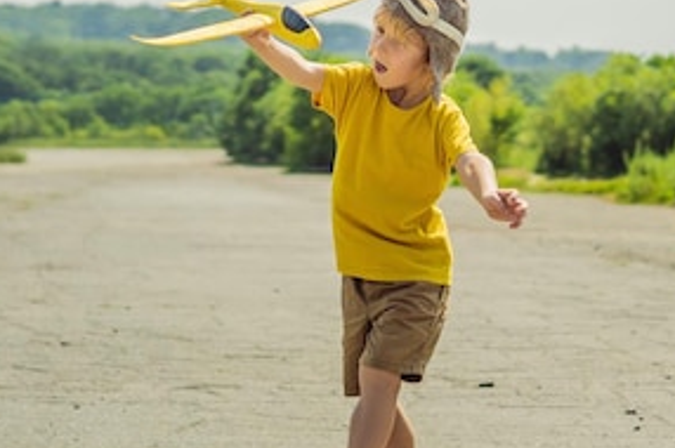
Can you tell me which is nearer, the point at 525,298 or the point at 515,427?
the point at 515,427

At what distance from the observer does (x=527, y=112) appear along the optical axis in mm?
58474

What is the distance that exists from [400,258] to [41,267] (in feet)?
38.4

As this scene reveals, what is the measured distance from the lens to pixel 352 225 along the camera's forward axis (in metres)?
5.34

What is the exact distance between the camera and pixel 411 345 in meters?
5.22

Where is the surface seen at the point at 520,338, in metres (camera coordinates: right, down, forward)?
(1.18, 0.74, 10.95)

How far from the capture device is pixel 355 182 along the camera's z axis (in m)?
5.30

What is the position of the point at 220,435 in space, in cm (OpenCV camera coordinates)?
(-49, 89, 725)

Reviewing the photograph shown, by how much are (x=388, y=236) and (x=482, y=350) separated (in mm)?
5148

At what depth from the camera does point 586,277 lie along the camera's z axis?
16.0 m

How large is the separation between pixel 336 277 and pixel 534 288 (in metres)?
1.94

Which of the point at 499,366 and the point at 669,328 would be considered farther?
the point at 669,328

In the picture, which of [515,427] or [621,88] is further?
[621,88]

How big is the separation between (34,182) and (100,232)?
1160 inches

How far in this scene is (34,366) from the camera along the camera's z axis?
9.42m

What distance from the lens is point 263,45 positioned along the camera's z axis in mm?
5214

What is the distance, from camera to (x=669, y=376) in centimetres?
917

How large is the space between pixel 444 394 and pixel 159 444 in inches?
78.3

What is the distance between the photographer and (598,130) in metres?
49.1

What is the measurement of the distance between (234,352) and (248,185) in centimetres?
4085

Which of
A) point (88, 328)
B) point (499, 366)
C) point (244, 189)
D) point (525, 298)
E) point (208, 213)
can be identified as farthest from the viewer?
point (244, 189)

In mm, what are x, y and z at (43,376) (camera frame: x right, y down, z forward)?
(-1550, 804, 9070)

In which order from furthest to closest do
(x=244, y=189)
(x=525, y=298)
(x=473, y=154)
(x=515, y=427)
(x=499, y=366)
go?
(x=244, y=189) → (x=525, y=298) → (x=499, y=366) → (x=515, y=427) → (x=473, y=154)
